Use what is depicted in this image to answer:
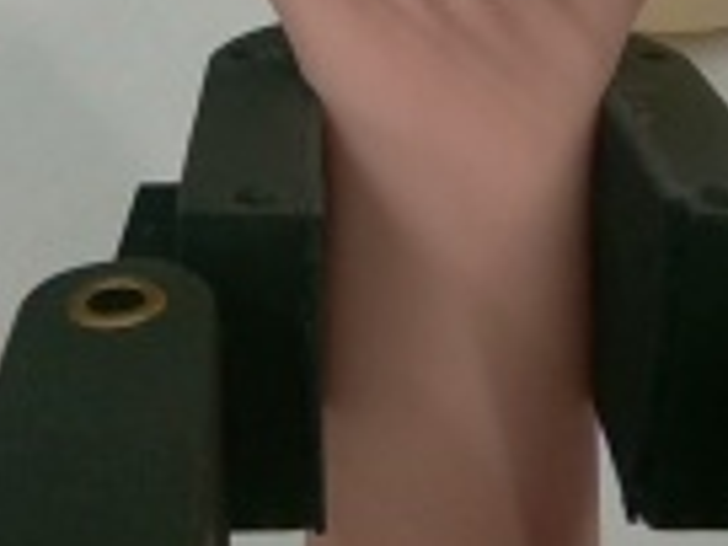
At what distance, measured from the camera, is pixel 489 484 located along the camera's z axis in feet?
0.292

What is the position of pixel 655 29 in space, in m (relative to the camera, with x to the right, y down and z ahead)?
(0.067, -0.057, 0.265)

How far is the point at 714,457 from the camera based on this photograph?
0.083 meters

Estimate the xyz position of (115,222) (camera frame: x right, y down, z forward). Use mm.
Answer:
(-52, -11, 243)

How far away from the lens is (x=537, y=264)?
88 mm

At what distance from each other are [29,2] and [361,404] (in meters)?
0.223

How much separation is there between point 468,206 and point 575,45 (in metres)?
0.014

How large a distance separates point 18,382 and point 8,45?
0.742 ft

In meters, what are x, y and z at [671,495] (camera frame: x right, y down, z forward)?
(0.021, 0.015, 0.083)

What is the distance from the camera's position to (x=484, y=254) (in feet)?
0.287

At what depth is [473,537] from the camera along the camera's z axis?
89 millimetres

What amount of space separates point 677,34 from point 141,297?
0.727ft

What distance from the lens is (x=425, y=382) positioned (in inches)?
3.49

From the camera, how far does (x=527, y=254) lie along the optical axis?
88 millimetres

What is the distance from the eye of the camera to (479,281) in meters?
0.088

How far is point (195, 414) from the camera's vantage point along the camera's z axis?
6.4 centimetres
